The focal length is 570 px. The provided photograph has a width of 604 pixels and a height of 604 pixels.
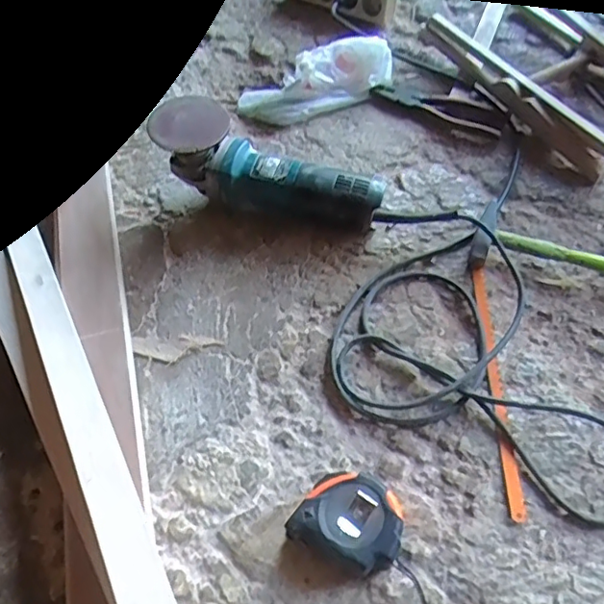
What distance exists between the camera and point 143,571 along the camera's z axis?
412 mm

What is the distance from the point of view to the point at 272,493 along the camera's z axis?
0.52 meters

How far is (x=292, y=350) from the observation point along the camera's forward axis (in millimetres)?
596

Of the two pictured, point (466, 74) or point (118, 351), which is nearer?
point (118, 351)

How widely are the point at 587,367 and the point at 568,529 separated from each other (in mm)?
173

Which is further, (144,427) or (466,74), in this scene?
(466,74)

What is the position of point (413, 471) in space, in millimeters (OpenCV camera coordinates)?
(101, 154, 520)

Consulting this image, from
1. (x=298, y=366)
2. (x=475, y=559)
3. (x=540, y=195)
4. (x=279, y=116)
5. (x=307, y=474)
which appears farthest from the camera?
(x=279, y=116)

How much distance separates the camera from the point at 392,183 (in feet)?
2.39

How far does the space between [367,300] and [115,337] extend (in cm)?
26.6

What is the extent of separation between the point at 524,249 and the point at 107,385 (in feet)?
1.53

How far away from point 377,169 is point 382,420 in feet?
1.14

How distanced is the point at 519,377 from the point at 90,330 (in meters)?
0.43

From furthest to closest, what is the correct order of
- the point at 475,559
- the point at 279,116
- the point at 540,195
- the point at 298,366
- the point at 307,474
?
the point at 279,116 → the point at 540,195 → the point at 298,366 → the point at 307,474 → the point at 475,559

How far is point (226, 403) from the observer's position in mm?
565

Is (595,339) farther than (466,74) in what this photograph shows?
No

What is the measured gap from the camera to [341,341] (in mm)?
595

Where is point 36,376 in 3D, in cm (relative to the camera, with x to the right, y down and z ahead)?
(-24.9, 7.0, 53.6)

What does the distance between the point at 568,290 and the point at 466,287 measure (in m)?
0.12

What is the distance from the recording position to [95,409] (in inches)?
20.09

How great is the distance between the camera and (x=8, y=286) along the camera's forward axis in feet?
2.00

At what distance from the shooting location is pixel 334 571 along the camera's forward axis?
47.1 centimetres

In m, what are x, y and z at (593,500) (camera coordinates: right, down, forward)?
(0.254, 0.173, 0.499)
